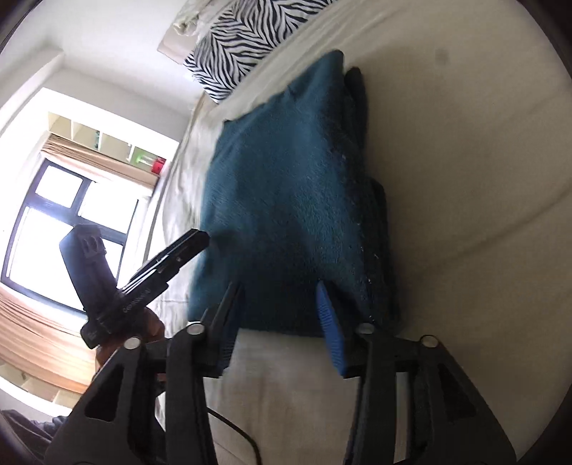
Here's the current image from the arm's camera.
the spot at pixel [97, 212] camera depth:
2.18 m.
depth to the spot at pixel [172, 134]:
2.15 m.
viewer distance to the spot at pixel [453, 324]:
0.08 m.
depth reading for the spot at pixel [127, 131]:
1.92 m.
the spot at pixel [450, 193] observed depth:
0.11 m.
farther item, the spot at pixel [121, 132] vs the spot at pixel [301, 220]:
The spot at pixel [121, 132].
